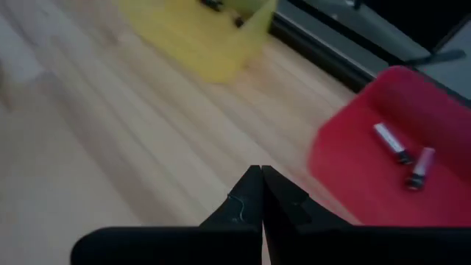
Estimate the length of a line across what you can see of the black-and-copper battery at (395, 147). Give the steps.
True span ≈ 5.0 cm
Edges: (378, 123), (407, 163)
Span in the image = sqrt((407 - 378)^2 + (163 - 123)^2) = 49 px
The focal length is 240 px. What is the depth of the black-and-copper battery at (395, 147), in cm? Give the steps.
Distance = focal length * true span / span in the image = 240 * 5.0 / 49 = 24.5 cm
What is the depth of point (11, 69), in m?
0.31
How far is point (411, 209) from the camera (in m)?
0.23
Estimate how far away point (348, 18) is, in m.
1.46
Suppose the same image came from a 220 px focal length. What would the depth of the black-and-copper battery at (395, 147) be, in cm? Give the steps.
Distance = focal length * true span / span in the image = 220 * 5.0 / 49 = 22.4 cm
